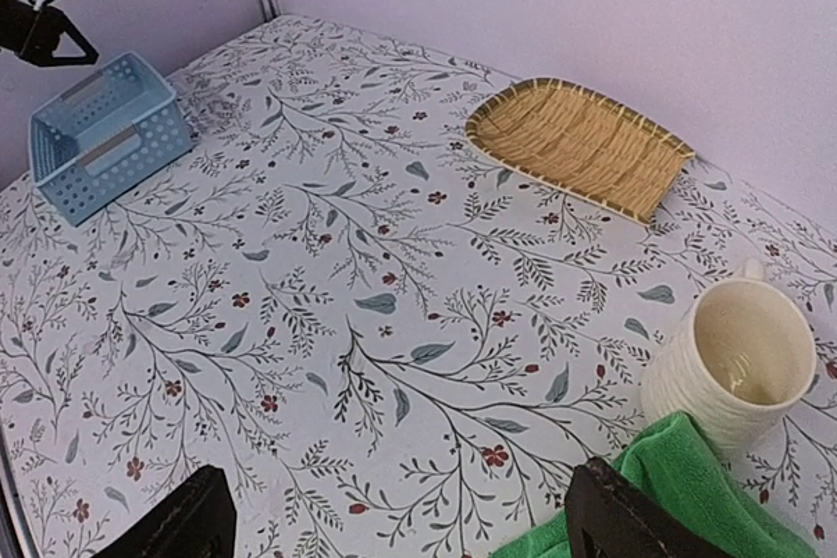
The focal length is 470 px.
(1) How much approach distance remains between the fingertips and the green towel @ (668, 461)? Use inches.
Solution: 3.1 inches
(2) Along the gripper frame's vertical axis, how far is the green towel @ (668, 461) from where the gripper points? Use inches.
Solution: Down: 4.2 inches
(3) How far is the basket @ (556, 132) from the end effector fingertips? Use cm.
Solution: 44.7 centimetres
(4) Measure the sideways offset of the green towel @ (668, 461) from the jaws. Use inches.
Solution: Right: 5.8 inches
